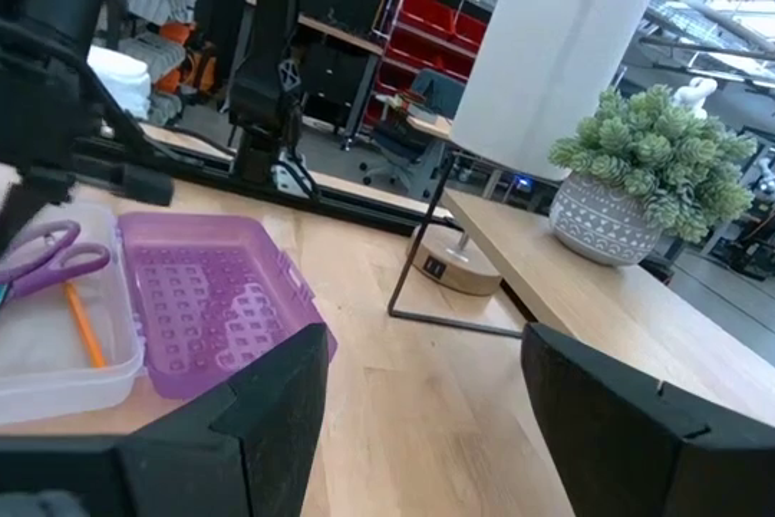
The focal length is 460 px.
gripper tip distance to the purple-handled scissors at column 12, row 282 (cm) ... 33.0
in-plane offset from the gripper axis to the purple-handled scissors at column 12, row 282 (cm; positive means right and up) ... [-26.1, -6.8]
